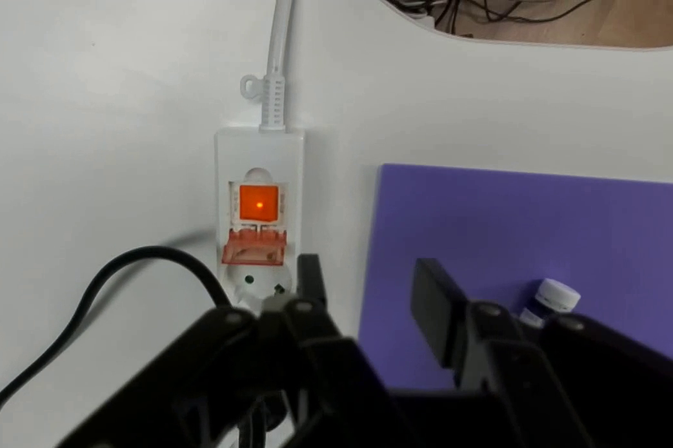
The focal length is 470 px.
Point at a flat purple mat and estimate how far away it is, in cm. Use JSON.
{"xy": [500, 219], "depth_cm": 30.2}
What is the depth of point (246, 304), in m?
0.288
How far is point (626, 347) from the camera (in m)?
0.110
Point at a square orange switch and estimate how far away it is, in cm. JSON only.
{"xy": [258, 202], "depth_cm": 26.5}
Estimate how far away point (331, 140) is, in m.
0.291
